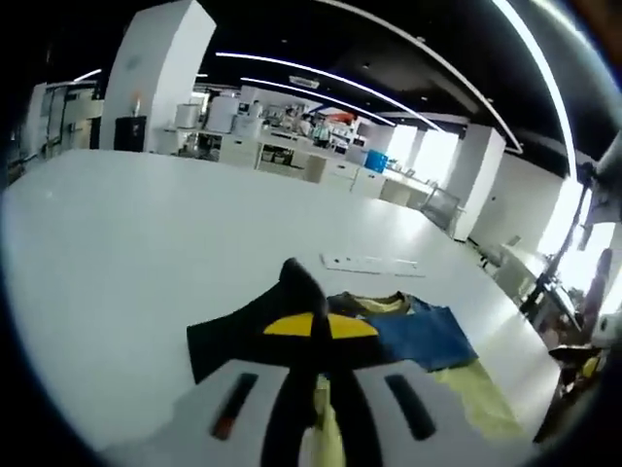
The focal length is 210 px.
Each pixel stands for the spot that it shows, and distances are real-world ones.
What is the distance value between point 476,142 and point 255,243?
4.879 m

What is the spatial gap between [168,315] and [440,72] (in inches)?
160.79

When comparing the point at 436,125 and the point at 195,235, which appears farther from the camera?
the point at 436,125

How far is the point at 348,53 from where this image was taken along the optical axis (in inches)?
114.57

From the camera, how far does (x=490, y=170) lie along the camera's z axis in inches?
124.21

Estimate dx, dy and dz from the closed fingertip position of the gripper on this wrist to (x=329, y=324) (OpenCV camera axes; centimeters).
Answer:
(0.8, 0.2, -2.2)

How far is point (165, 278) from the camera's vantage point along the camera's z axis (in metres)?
0.237

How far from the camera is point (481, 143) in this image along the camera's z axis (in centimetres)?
304.4

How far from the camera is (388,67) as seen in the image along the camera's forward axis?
2967 millimetres

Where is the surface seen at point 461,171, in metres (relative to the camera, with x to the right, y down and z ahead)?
(3.136, -1.238, 3.608)

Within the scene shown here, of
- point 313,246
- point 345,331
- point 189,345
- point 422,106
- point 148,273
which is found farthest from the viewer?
point 422,106

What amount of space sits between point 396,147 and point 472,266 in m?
6.186

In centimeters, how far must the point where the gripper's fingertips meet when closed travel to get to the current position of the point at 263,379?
7.2

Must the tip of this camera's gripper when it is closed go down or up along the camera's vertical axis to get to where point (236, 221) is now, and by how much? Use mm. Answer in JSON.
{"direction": "up", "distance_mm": 66}

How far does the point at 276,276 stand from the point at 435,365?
304mm

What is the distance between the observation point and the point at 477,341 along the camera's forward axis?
28.9 centimetres

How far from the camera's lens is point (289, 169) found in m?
4.403

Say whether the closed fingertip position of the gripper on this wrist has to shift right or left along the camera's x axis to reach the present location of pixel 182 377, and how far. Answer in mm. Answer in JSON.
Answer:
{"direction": "left", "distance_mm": 140}

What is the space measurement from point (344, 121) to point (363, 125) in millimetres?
698

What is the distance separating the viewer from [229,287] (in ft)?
0.909

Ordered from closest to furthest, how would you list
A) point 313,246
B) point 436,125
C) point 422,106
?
point 313,246 < point 422,106 < point 436,125

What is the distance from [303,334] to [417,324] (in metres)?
0.310

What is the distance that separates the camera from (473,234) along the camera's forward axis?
159.26 inches

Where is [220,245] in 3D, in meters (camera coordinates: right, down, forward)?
(-0.185, 0.033, 0.352)

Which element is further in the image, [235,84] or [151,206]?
[235,84]

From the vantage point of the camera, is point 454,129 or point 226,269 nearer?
point 226,269

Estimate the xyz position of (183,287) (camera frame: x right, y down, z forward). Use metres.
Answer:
(-0.196, 0.086, 0.239)
